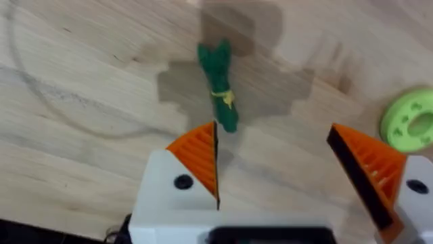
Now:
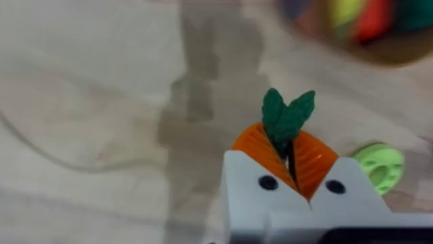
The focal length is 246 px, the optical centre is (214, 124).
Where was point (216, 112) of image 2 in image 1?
[263, 25]
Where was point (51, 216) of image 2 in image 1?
[84, 117]
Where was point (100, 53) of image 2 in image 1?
out of view
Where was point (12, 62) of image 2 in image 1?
out of view
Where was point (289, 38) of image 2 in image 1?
out of view
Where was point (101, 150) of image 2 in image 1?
[140, 50]
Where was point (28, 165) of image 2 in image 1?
[66, 56]
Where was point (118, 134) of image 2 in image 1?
[158, 35]
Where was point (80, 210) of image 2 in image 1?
[113, 115]
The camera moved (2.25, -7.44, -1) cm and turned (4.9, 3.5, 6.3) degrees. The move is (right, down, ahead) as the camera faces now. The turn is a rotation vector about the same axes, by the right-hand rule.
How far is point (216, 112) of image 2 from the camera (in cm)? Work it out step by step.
In image 1: (263, 25)
Lens distortion: small
With the camera's turn undone = (263, 25) rotated by (-4.9, -3.5, -6.3) degrees = (237, 46)
Disparity in y = 46 − 112 = -66 px
Pixels from centre = 46 − 124 = -78 px
Depth = (focal length × move down − pixels from centre × move ahead) / disparity = (246 × (-7.44) − (-78) × (-1)) / (-66) = (-1830.24 − 78) / (-66) = -1908.24 / (-66) = 28.9 cm
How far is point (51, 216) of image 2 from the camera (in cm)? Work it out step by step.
In image 1: (84, 117)
Lens distortion: small
With the camera's turn undone = (84, 117) rotated by (-4.9, -3.5, -6.3) degrees = (65, 154)
Disparity in y = 154 − 216 = -62 px
Pixels from centre = 154 − 124 = 30 px
Depth = (focal length × move down − pixels from centre × move ahead) / disparity = (246 × (-7.44) − 30 × (-1)) / (-62) = (-1830.24 − (-30)) / (-62) = -1800.24 / (-62) = 29.0 cm
